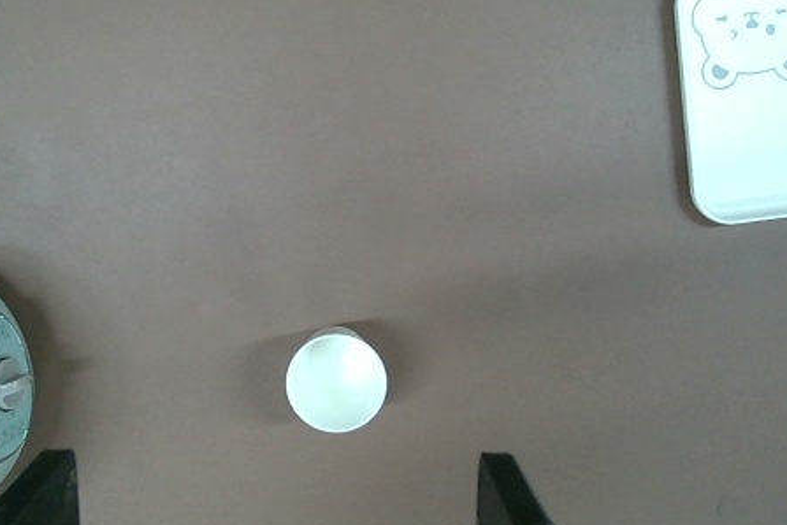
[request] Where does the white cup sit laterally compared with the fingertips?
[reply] 2.3 cm right
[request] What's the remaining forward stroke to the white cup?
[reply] 36.9 cm
